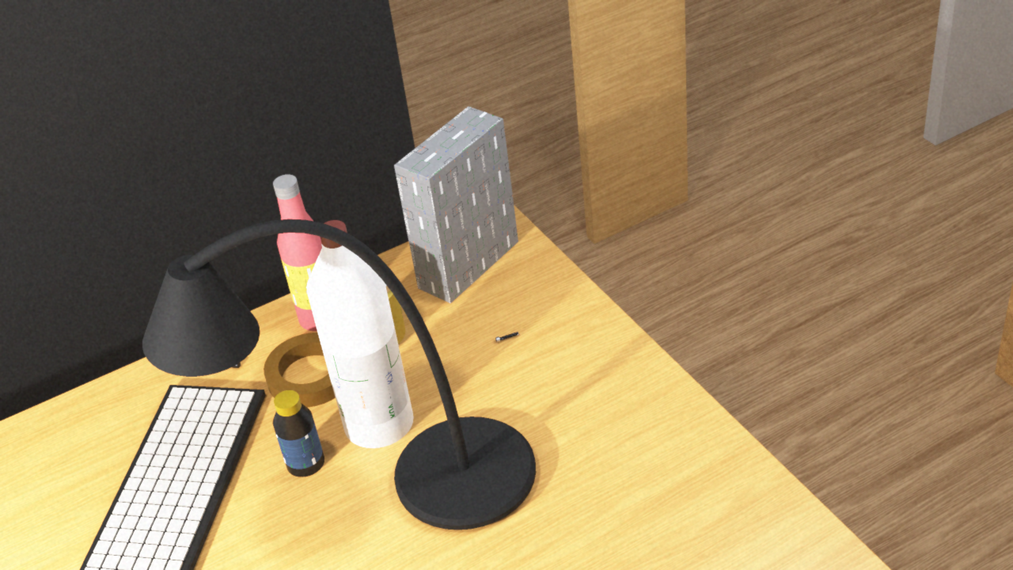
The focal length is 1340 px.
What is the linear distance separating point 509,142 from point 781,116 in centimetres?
73.2

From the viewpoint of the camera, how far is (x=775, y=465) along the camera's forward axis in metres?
1.554

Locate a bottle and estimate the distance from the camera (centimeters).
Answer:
(359, 346), 152.5 centimeters

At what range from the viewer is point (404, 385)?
1.620 metres

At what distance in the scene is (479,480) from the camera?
1558 mm

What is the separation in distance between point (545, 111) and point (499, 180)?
1.926 meters

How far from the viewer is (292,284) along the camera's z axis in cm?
176.2

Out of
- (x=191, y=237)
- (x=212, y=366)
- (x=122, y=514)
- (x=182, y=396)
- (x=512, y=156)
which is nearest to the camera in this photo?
(x=212, y=366)

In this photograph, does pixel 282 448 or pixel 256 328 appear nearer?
pixel 256 328

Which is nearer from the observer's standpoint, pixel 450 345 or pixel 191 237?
pixel 450 345

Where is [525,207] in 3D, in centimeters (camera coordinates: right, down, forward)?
(4.9, -19.8, 339.1)

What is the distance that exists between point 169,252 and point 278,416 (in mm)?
699

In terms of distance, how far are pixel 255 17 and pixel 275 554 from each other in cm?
87.2

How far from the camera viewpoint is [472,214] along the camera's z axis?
5.874ft

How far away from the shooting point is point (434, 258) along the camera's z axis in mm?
1783

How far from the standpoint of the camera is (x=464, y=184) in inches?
68.88

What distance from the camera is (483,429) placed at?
1618 millimetres

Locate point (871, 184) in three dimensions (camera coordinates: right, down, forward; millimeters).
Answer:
(908, -251, 3319)
